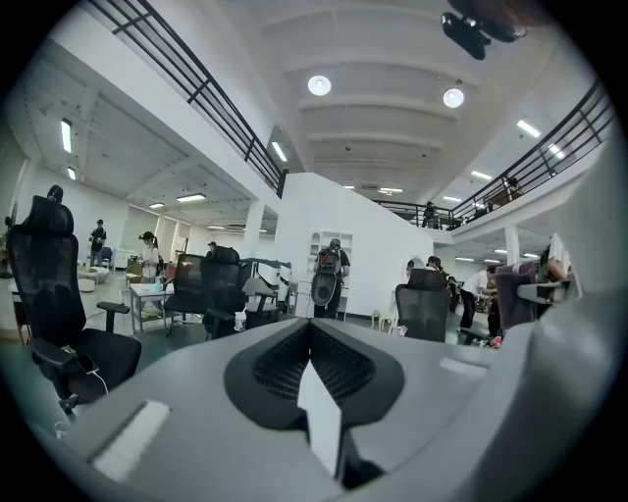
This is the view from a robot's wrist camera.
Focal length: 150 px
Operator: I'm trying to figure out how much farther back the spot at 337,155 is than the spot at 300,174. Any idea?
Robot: 2.10 m
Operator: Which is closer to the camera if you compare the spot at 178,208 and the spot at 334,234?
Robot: The spot at 334,234
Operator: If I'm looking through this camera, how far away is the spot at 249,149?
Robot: 2.62 m
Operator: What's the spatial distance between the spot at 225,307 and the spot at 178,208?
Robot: 5.47 m
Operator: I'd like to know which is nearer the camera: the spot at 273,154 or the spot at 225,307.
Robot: The spot at 225,307
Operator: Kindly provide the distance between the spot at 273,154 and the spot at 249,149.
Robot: 3.56 m
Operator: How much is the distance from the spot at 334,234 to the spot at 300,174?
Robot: 2.07 m
